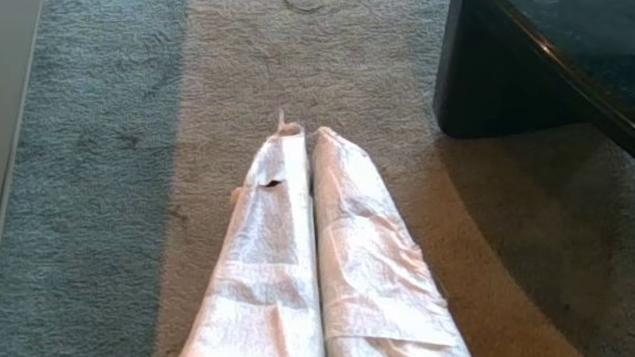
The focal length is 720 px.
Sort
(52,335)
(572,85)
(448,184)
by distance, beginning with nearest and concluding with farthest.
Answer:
1. (572,85)
2. (52,335)
3. (448,184)

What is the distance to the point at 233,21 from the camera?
865 mm

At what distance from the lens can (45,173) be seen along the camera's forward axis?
751mm

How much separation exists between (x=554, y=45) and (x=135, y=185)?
0.522 m

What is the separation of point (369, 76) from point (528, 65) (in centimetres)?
50.1

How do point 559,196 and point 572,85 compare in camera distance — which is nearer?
point 572,85

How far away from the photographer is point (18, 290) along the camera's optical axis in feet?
2.266

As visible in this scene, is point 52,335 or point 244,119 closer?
point 52,335

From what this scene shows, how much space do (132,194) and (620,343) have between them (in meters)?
0.515

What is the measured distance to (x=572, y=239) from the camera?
775mm

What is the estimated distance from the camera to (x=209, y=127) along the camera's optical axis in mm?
796

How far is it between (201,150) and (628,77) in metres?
0.524

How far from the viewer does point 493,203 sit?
78.5cm

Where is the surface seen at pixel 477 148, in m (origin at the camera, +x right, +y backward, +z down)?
(0.174, -0.815, -0.033)

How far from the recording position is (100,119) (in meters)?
0.787

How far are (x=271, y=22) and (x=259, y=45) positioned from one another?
0.123 feet

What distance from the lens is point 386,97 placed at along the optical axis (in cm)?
83.4

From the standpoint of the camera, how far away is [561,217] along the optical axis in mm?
785

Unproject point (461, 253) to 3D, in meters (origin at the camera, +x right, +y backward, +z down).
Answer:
(0.146, -0.756, 0.079)

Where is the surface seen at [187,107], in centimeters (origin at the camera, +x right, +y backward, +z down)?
(-15.1, -80.5, -8.0)

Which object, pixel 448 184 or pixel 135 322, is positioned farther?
pixel 448 184

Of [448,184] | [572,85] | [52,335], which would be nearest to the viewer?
[572,85]
